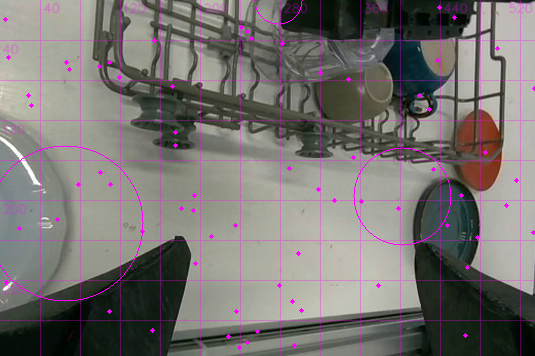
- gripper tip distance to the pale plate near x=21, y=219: 20.9 centimetres.
